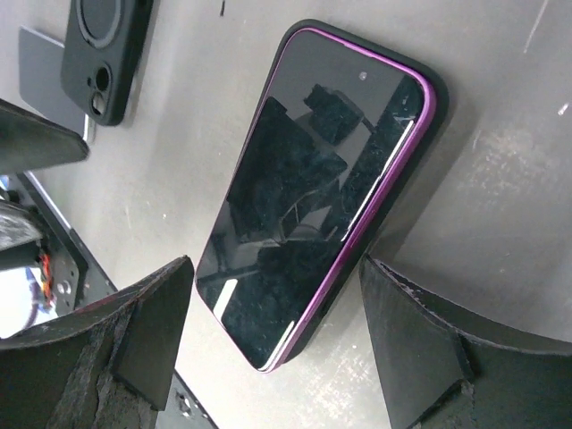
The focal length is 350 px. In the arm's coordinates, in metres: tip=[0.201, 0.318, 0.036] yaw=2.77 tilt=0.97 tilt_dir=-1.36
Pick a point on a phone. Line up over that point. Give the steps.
Phone: at (313, 179)
Where the gripper would land: (283, 263)
Gap right in the picture ≈ 0.015 m
Gap up in the picture ≈ 0.037 m
Picture right, in the arm's axes = (cos(yaw), sin(yaw)) = (cos(2.77), sin(2.77)) = (-0.932, 0.363)
Picture up, in the arm's axes = (-sin(yaw), cos(yaw)) = (-0.363, -0.932)
Move = gap right · picture right + gap up · picture up = 0.015 · (-0.932, 0.363) + 0.037 · (-0.363, -0.932) = (-0.027, -0.029) m
Goal = tip + move = (0.201, 0.318) + (-0.027, -0.029) = (0.174, 0.289) m
Length of the move = √((-0.027)² + (-0.029)²) = 0.040 m
Lined up already (within 0.02 m)? 0.040 ≥ 0.02, so no
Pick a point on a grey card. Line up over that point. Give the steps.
Grey card: at (40, 63)
Where the gripper would land: (283, 263)
Gap right in the picture ≈ -0.290 m
Gap up in the picture ≈ 0.141 m
Picture right, in the arm's axes = (cos(yaw), sin(yaw)) = (cos(2.77), sin(2.77)) = (-0.932, 0.363)
Picture up, in the arm's axes = (-sin(yaw), cos(yaw)) = (-0.363, -0.932)
Move = gap right · picture right + gap up · picture up = -0.290 · (-0.932, 0.363) + 0.141 · (-0.363, -0.932) = (0.219, -0.237) m
Goal = tip + move = (0.201, 0.318) + (0.219, -0.237) = (0.420, 0.081) m
Length of the move = √(0.219² + (-0.237)²) = 0.323 m
Lined up already (within 0.02 m)? 0.323 ≥ 0.02, so no
